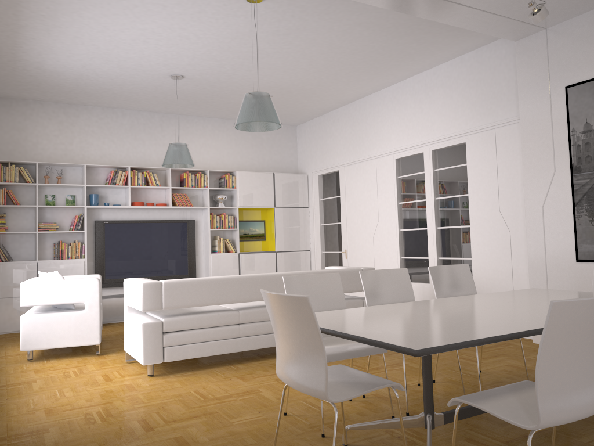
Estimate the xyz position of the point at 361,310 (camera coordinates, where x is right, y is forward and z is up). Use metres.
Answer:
(0.40, 3.20, -0.61)

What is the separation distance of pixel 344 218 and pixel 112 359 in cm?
467

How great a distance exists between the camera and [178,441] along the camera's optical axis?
3.06 m

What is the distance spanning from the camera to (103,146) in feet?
27.9

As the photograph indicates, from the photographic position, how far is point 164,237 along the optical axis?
8727mm

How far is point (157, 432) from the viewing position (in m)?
3.22

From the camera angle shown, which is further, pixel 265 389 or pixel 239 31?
pixel 239 31

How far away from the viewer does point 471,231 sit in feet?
21.3

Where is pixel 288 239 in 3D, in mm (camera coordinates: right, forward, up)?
(-158, 9657, -513)

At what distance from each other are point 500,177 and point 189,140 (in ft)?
17.8

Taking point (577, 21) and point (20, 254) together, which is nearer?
point (577, 21)

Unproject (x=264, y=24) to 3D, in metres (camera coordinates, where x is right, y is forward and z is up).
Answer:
(-0.35, 5.51, 2.01)

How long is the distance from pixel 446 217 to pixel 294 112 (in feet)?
12.0

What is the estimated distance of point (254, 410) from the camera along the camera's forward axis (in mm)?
3597

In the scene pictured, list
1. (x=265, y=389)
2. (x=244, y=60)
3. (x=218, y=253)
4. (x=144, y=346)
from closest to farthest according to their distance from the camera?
(x=265, y=389) → (x=144, y=346) → (x=244, y=60) → (x=218, y=253)

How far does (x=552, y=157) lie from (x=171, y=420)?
4450mm

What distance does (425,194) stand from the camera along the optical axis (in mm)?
7264

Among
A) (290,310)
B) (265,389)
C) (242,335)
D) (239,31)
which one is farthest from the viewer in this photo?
(239,31)

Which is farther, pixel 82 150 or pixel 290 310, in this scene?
pixel 82 150

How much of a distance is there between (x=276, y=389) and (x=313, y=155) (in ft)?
20.5

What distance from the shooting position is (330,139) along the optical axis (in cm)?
930

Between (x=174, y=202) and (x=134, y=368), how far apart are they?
165 inches

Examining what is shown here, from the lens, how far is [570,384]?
6.27 ft
